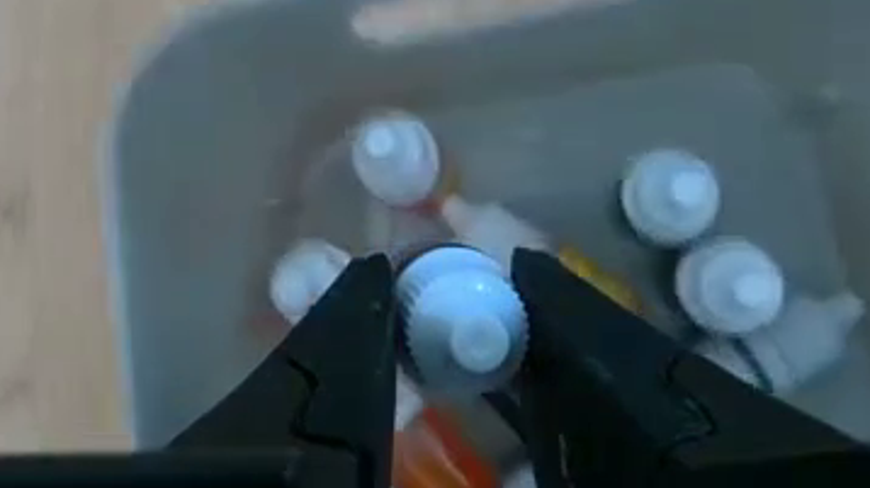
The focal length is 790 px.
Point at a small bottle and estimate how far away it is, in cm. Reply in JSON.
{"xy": [778, 358], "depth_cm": 15.9}
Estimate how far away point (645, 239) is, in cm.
17.5
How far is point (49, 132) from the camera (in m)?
0.221
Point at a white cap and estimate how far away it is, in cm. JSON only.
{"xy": [669, 193], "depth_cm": 16.7}
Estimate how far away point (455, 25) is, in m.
0.199
